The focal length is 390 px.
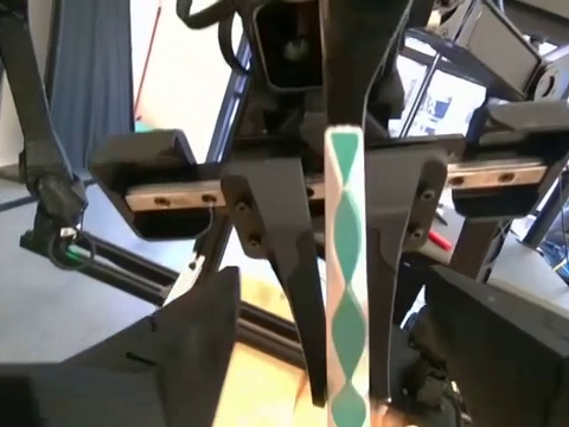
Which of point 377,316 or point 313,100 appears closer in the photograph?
point 377,316

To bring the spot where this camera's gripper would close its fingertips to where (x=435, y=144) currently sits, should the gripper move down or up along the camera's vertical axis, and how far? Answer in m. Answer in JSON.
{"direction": "up", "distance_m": 0.047}

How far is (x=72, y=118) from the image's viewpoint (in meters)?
2.451

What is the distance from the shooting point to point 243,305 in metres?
0.622

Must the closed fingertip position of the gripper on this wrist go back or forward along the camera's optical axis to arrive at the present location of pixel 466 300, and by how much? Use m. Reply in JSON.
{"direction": "back", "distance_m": 0.026}

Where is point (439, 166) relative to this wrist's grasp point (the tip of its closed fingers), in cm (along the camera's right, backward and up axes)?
(4.0, -2.7, 3.5)

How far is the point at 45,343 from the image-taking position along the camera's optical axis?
1.467 m

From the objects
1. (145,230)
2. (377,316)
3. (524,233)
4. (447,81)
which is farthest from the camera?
(447,81)

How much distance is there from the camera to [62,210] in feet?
1.868

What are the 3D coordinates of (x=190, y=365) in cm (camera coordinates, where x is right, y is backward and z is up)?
(-1.7, -7.0, -2.7)

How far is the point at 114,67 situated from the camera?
2.662m

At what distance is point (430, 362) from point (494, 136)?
1.545 feet

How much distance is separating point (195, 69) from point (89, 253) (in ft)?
9.944

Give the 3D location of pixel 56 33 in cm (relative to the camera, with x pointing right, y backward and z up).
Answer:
(-124.8, -214.3, 98.3)

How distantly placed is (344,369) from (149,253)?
61.9cm

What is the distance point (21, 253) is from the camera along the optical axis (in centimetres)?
189.2

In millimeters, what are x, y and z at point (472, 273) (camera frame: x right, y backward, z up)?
(230, -459, -73)

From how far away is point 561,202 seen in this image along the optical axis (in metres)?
1.112

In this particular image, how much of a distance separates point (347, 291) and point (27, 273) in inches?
81.18

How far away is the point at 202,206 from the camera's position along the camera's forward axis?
181mm

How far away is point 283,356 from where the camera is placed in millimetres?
559

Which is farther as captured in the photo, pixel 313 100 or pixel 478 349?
pixel 313 100

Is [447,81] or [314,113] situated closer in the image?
[314,113]

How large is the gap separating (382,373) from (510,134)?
0.100 metres

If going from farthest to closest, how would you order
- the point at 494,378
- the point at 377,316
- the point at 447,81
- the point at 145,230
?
the point at 447,81, the point at 145,230, the point at 377,316, the point at 494,378

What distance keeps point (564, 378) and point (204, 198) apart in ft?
0.450

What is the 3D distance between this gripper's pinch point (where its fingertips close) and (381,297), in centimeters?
2.3
